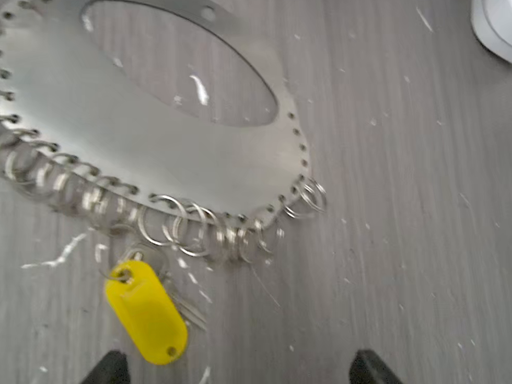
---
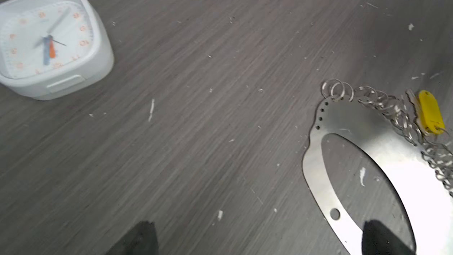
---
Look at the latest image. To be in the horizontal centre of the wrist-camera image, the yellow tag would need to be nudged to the left.
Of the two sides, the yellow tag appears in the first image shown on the left.
